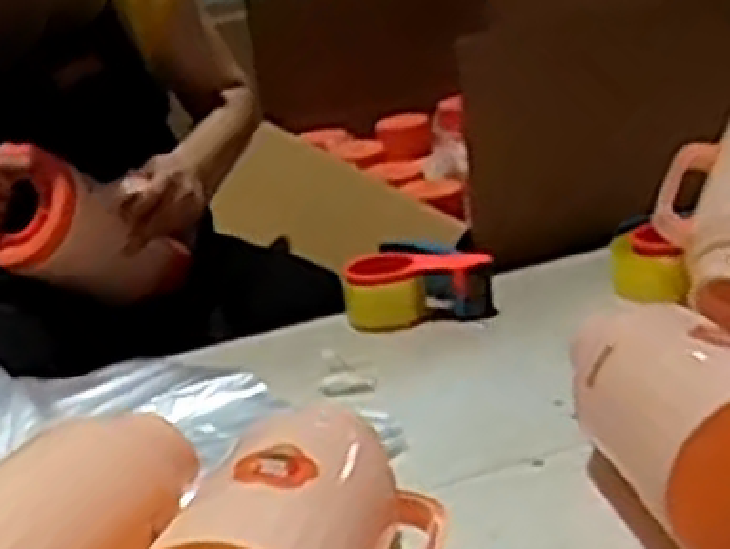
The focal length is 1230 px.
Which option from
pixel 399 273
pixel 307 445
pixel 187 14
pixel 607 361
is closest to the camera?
pixel 307 445

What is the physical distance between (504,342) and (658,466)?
0.44 metres

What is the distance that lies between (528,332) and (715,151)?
10.13 inches

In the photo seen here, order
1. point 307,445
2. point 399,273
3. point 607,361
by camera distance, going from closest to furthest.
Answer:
point 307,445 → point 607,361 → point 399,273

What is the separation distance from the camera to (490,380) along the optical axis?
1173mm

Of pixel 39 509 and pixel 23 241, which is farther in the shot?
pixel 23 241

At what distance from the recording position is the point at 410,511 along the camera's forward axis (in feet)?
2.78

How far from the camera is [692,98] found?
59.88 inches

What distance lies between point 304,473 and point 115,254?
744 millimetres

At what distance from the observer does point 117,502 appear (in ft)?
2.71

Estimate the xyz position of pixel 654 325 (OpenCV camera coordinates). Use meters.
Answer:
(0.220, 0.039, 0.943)

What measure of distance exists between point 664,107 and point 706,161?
345 mm

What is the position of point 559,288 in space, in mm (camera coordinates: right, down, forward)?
(207, 16, 1326)

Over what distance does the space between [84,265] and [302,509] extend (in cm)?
80.2

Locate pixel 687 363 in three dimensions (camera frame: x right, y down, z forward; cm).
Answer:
(23.1, 6.4, 88.9)

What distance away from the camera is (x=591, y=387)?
36.10 inches

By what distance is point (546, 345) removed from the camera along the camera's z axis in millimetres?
1287

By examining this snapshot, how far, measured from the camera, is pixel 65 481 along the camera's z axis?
0.84 m

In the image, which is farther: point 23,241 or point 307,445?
point 23,241

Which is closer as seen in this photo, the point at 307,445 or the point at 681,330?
the point at 307,445

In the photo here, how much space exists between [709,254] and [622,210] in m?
0.59

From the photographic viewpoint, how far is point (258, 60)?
206.9 centimetres

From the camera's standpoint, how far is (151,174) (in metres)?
1.41
